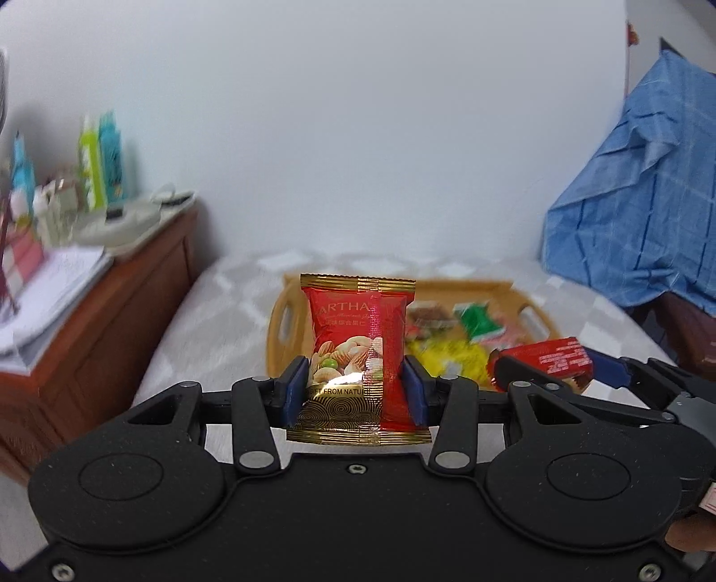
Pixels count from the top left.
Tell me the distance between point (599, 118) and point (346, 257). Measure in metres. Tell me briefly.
Looks like 0.741 metres.

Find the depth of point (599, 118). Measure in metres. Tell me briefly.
Estimated at 0.606 metres.

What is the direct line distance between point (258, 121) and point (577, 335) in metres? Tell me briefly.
Roughly 0.698 metres.

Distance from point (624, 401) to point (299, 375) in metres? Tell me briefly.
approx 0.446 metres

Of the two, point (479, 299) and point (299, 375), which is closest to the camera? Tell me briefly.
Going with point (299, 375).

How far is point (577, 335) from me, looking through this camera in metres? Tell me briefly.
About 0.452 metres from the camera.

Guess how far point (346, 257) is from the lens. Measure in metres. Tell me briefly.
Its depth is about 0.685 metres.

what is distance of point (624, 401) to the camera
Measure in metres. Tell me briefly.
That's 0.318 metres.

